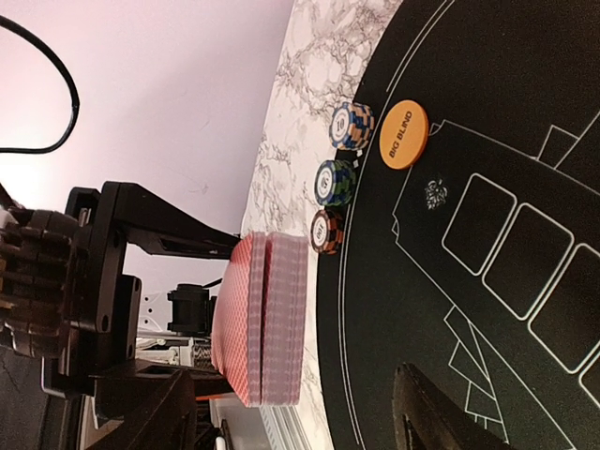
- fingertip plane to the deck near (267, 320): 0.7 inches
